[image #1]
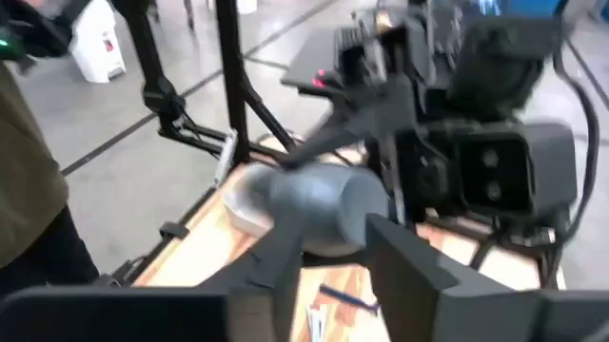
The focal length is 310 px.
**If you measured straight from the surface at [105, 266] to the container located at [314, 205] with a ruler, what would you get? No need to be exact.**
1.7 meters

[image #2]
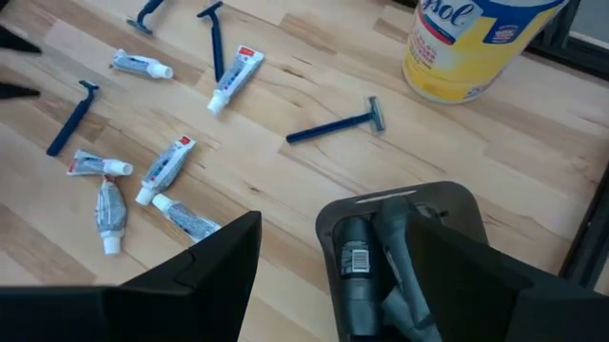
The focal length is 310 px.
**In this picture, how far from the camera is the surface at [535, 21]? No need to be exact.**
0.2 meters

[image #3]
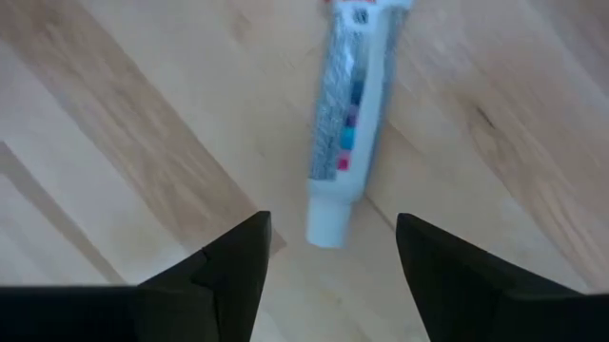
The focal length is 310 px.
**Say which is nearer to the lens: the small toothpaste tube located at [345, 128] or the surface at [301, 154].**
the small toothpaste tube located at [345, 128]

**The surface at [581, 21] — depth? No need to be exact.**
0.1 meters

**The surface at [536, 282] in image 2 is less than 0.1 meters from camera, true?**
yep

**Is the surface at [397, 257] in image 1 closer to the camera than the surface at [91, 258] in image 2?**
yep

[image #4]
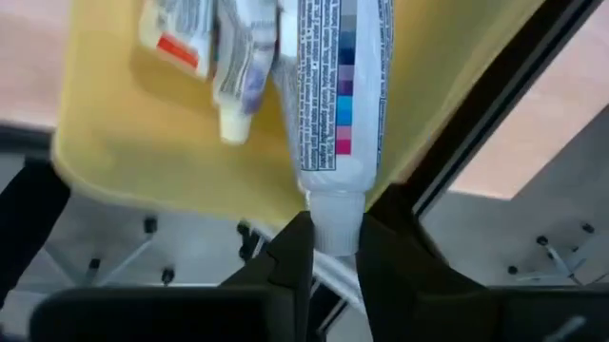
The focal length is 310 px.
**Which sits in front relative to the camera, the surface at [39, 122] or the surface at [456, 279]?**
the surface at [456, 279]

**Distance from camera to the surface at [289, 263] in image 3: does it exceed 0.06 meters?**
yep

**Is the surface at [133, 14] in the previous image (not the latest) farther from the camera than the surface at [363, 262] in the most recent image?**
yep

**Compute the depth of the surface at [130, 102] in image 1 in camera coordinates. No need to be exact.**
2.6 meters

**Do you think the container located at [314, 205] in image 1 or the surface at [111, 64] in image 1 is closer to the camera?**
the container located at [314, 205] in image 1

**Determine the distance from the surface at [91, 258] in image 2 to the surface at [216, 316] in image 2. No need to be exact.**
0.4 meters

